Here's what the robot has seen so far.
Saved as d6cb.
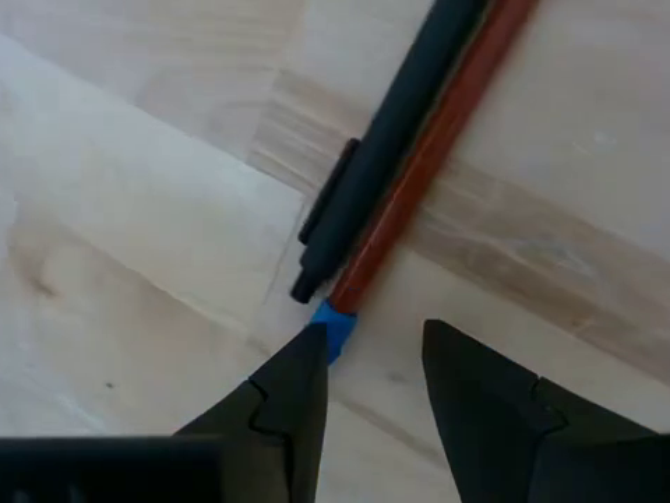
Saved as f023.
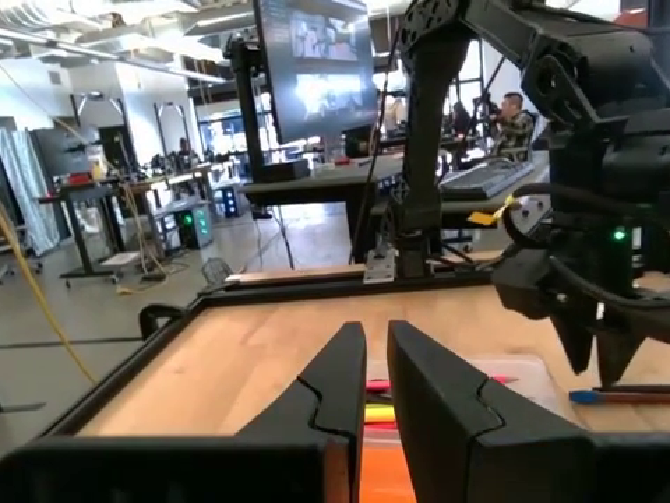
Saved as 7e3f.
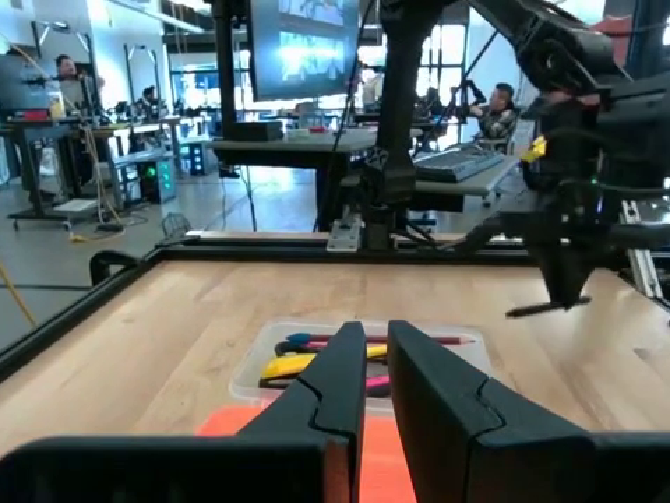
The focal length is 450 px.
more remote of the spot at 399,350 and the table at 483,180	the table at 483,180
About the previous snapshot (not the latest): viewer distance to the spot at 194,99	202 inches
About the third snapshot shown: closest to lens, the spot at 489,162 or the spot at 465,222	the spot at 465,222
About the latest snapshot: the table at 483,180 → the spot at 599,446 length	44 inches
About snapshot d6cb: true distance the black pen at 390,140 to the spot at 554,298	2 inches
